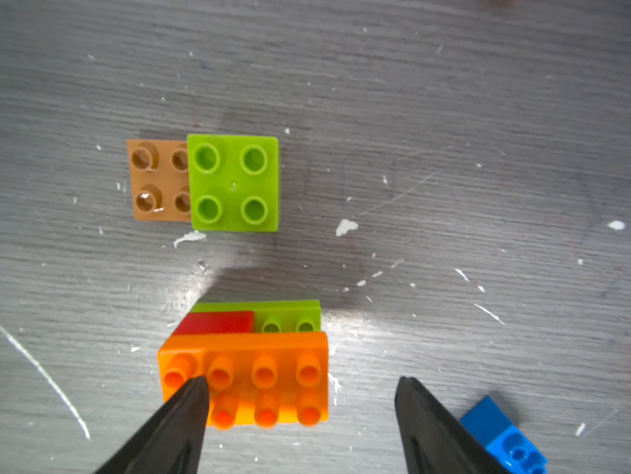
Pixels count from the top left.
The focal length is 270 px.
Of the spot at (6, 79) and the spot at (411, 419), the one with the larger depth is the spot at (6, 79).
The distance of the spot at (17, 38) from the spot at (411, 419) is about 0.200 metres.
The camera depth at the spot at (209, 200) is 0.093 metres.
